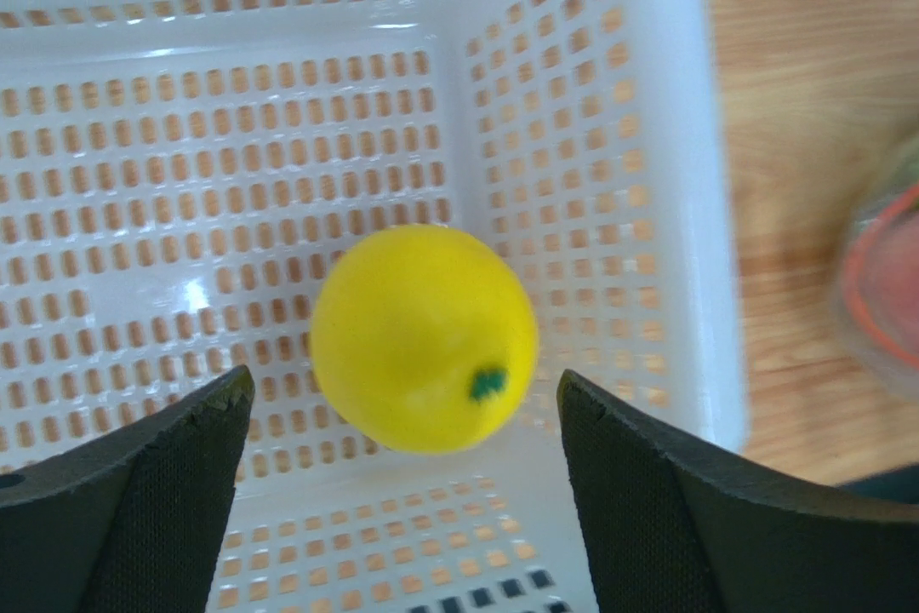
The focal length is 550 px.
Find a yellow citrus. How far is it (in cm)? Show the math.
Position in the image: (424, 341)
Edges: (330, 273), (518, 405)
Size in the image = √((518 - 330)² + (405 - 273)²) = 230 px
Actual size ≈ 7.6 cm
Distance = focal length × actual size / size in the image = 550 × 7.6 / 230 = 18.2 cm
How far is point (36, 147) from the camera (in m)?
0.214
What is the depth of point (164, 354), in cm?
22.6
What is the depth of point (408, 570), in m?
0.195
